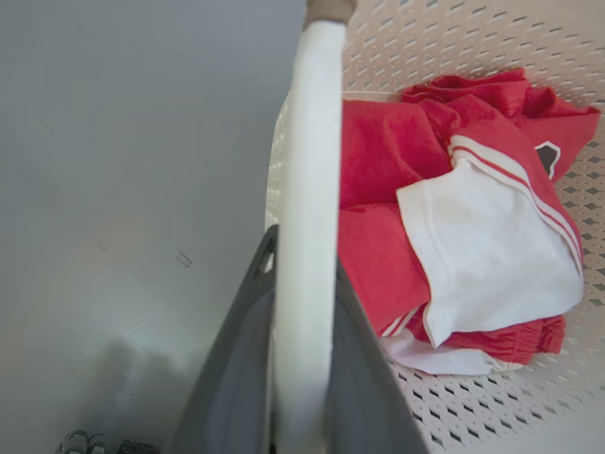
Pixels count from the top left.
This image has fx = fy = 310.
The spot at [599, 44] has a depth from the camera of 150 mm.
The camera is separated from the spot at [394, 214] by 150 mm.
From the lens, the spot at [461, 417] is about 169 mm away.
